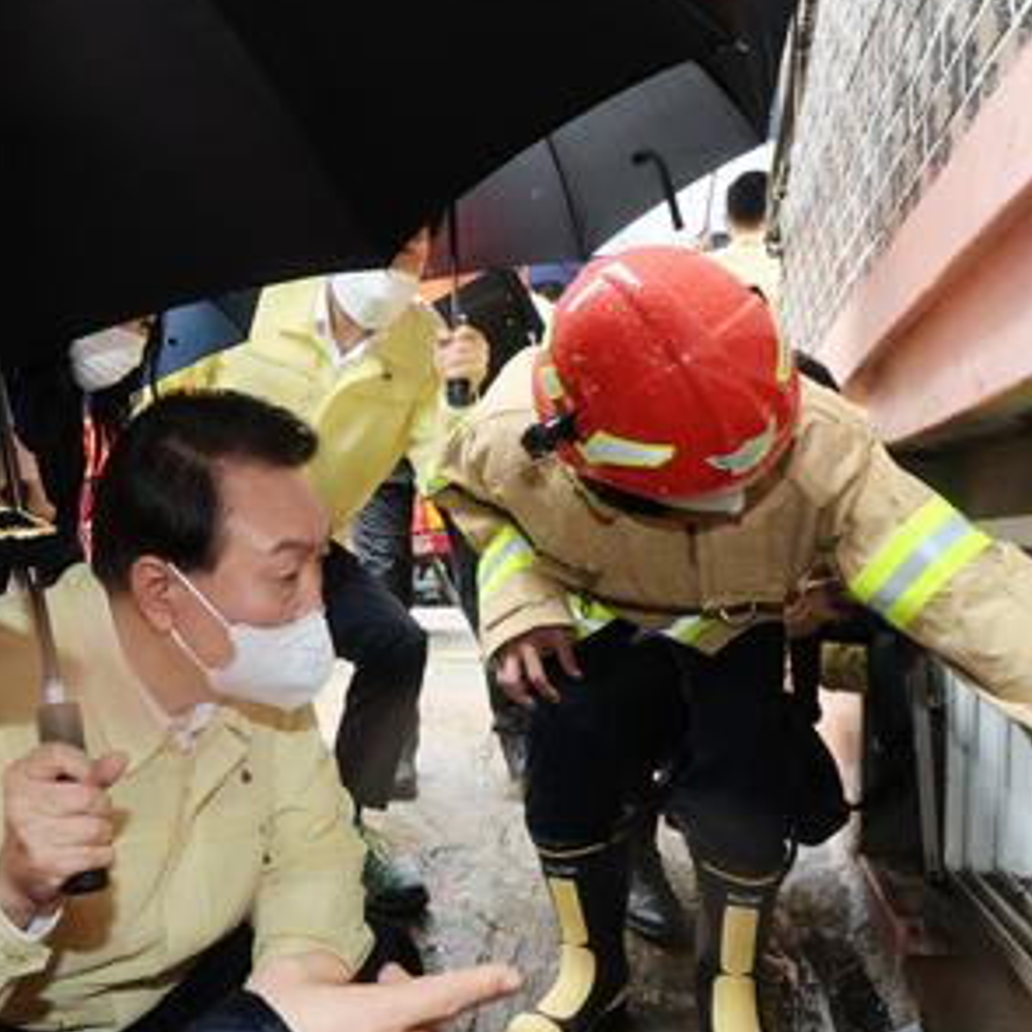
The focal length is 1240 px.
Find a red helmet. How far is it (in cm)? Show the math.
Location: (666, 376)
Opposite edges: (554, 327), (788, 432)
Span in pixels = √((788 - 554)² + (432 - 327)²) = 256 px
True span ≈ 22.4 cm
Depth = focal length · true span / span in pixels = 1240 · 22.4 / 256 = 108.5 cm
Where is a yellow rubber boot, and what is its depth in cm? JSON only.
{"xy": [736, 995], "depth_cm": 140.6}
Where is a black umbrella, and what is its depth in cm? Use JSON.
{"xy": [641, 134], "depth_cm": 212.8}
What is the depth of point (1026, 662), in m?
1.016
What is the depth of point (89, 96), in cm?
103.9
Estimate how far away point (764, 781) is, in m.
1.409
